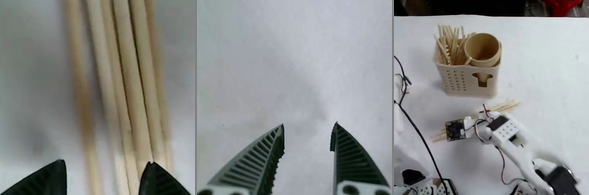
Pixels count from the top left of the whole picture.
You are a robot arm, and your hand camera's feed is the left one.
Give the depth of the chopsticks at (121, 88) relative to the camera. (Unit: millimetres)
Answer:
144 mm, roughly.
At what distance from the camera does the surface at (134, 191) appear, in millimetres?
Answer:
156 mm from the camera.
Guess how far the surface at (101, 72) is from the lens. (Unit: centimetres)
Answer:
It's 13.9 cm away.
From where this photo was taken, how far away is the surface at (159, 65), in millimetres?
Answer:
Its depth is about 150 mm.
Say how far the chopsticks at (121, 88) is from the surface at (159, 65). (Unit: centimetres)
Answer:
Approximately 2.3 cm.
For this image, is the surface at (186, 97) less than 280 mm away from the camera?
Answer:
yes
